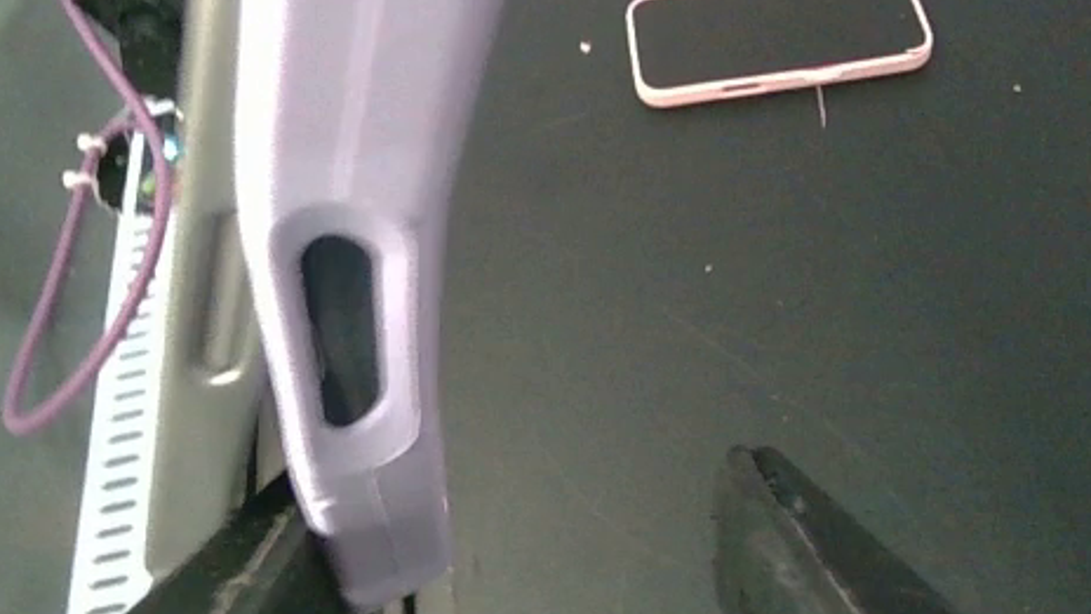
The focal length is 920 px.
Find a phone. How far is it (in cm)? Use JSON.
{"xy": [833, 22], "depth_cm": 48.3}
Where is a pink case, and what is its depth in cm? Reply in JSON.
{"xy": [880, 67], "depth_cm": 46.1}
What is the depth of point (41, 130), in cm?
57.9
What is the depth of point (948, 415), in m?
0.37
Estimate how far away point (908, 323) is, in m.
0.39
